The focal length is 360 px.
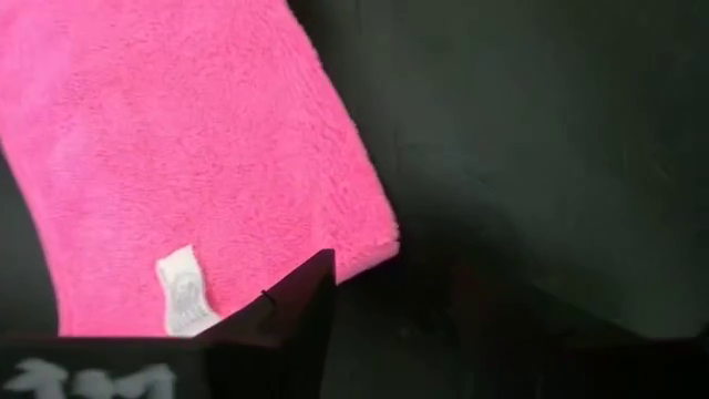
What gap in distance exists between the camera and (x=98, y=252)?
0.537ft

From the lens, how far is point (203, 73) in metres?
0.151

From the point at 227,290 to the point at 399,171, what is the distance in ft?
0.277

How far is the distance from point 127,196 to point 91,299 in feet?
0.168

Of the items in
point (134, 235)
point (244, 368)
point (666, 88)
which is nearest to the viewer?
point (244, 368)

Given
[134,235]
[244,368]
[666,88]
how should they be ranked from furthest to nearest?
[134,235]
[666,88]
[244,368]

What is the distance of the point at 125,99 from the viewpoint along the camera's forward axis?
16.1cm

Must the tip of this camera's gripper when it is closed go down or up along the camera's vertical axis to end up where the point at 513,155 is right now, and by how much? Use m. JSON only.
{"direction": "up", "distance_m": 0.036}

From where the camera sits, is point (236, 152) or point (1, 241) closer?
point (236, 152)

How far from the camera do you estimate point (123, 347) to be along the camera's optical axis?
3.5 cm

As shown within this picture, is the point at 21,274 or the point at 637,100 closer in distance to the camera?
the point at 637,100

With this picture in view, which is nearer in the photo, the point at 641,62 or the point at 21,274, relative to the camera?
the point at 641,62

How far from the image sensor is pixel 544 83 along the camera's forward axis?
0.435 feet

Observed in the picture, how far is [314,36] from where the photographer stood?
15.5cm

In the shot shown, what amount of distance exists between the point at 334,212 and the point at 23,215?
171 millimetres

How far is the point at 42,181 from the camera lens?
171mm

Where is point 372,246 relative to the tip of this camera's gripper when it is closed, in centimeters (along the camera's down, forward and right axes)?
(-0.2, 2.7, -0.4)

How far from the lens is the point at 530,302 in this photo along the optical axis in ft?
0.229

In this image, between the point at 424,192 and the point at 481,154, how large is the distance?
0.083ft

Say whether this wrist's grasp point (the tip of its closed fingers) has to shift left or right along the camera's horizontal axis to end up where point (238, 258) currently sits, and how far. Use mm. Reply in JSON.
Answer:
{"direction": "left", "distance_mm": 57}

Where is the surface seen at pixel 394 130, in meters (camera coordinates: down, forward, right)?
(-0.029, 0.144, 0.016)

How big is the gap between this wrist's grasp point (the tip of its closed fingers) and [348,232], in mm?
30

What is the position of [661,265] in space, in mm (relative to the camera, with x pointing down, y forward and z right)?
(21, 120, 103)

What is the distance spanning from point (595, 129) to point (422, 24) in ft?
0.250

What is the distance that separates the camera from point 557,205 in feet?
0.422

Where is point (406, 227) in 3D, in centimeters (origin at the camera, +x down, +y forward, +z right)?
(1.0, 14.1, 2.0)

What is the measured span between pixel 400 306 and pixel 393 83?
3.49 inches
